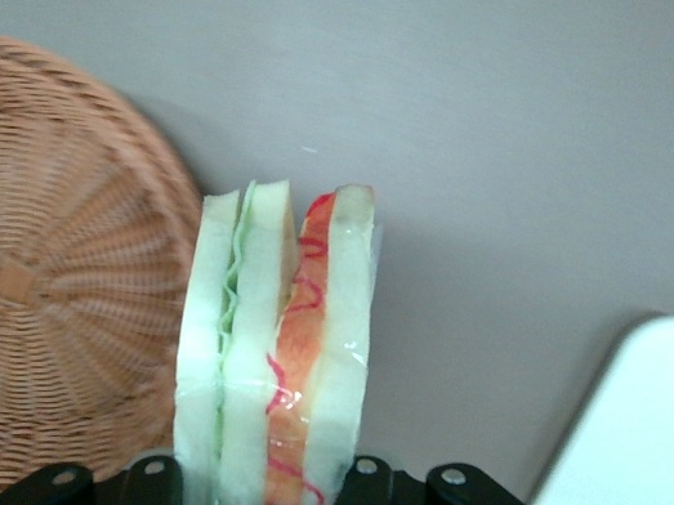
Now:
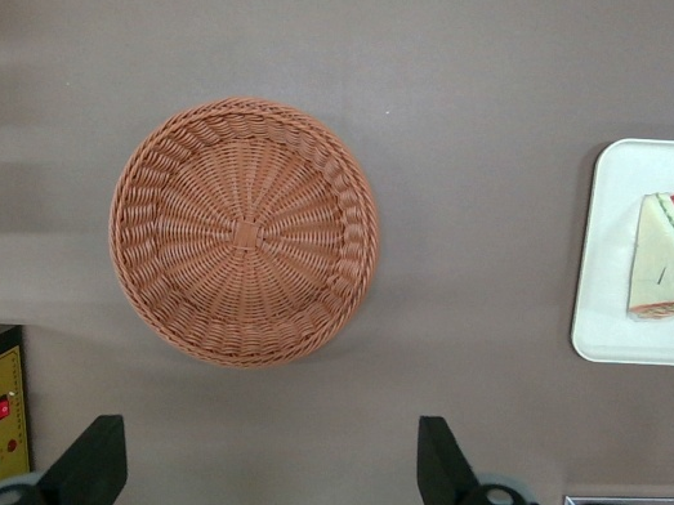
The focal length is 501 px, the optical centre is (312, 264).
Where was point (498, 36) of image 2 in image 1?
[538, 79]
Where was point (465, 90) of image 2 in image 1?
[453, 154]
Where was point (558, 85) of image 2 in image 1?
[609, 195]
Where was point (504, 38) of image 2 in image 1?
[548, 85]
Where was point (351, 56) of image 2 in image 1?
[275, 30]
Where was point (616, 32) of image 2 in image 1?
out of view
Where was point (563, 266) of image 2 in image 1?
[518, 473]
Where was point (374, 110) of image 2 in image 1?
[289, 137]
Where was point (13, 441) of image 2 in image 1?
out of view
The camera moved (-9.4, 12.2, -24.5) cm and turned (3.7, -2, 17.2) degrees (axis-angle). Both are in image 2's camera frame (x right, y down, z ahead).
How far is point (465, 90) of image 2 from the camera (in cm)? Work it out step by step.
Same point in image 1: (453, 154)
Lens distortion: small
With the camera's turn undone = (453, 154) rotated by (-3.7, 2, -17.2) degrees = (436, 147)
Disparity in y = 147 − 90 = 57 px
Pixels from centre = 147 − 264 = -117 px
Depth = (focal length × move down − pixels from centre × move ahead) / disparity = (501 × 12.2 − (-117) × (-24.5)) / 57 = (6112.2 − 2866.5) / 57 = 3245.7 / 57 = 56.9 cm
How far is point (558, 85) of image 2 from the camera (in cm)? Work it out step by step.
Same point in image 1: (609, 195)
Lens distortion: small
With the camera's turn undone = (609, 195) rotated by (-3.7, 2, -17.2) degrees = (600, 138)
Disparity in y = 138 − 85 = 53 px
Pixels from centre = 138 − 264 = -126 px
Depth = (focal length × move down − pixels from centre × move ahead) / disparity = (501 × 12.2 − (-126) × (-24.5)) / 53 = (6112.2 − 3087) / 53 = 3025.2 / 53 = 57.1 cm
